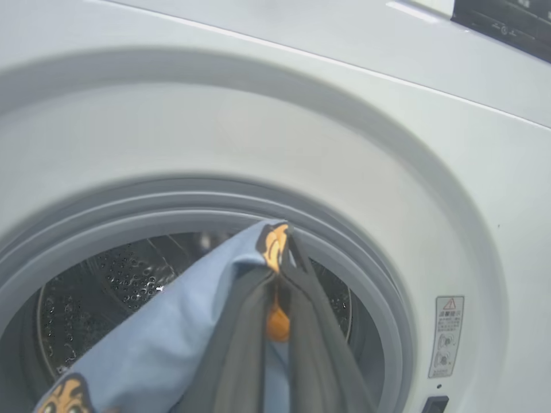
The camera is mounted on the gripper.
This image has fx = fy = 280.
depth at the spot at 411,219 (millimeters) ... 188
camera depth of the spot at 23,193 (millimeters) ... 148
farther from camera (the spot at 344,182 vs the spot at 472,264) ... spot at 472,264
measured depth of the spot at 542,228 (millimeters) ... 195
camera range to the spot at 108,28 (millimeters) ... 128
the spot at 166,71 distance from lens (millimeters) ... 140
